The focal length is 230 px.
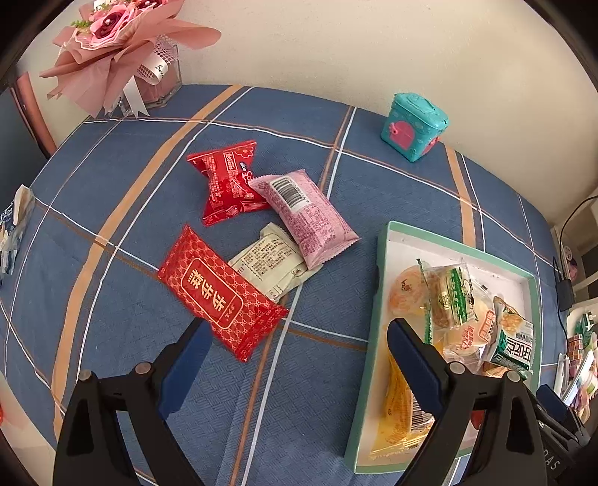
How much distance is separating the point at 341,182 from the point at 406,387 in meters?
0.216

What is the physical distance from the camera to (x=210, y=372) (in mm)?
162

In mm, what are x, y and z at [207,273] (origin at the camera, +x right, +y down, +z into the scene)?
(-71, 13, 170)

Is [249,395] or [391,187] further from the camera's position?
[391,187]

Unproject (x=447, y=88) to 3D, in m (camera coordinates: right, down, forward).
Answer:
(0.271, -0.304, 0.264)

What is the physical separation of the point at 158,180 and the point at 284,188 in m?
0.164

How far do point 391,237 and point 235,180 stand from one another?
163 millimetres

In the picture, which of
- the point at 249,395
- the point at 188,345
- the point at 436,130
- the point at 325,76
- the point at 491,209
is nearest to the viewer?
the point at 188,345

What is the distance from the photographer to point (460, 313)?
0.140 m

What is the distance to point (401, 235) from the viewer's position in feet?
0.714

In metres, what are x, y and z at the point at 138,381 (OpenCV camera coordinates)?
(-0.050, 0.039, 0.051)

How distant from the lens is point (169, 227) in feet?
0.685

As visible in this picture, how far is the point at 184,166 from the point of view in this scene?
0.244 meters

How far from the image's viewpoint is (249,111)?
0.988 ft

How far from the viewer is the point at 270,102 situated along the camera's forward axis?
0.318m

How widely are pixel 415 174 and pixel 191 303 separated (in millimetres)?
316

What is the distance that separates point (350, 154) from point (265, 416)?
307 mm

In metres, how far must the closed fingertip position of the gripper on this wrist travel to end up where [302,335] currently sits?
0.061

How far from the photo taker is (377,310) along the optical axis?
17.6cm

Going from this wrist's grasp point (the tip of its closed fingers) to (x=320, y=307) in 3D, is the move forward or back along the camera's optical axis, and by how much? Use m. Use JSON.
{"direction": "forward", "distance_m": 0.064}

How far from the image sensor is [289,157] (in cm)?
26.1

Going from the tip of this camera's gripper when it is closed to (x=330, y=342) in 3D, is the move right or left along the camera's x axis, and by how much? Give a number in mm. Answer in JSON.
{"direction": "right", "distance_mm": 28}

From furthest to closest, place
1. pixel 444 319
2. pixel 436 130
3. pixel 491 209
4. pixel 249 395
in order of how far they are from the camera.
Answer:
1. pixel 491 209
2. pixel 436 130
3. pixel 249 395
4. pixel 444 319

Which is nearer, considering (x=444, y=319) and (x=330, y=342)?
(x=444, y=319)

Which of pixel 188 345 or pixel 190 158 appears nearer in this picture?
pixel 188 345

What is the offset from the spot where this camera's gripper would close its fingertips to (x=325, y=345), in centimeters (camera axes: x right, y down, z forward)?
(2.3, 4.0, 5.1)

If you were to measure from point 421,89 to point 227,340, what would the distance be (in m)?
0.478
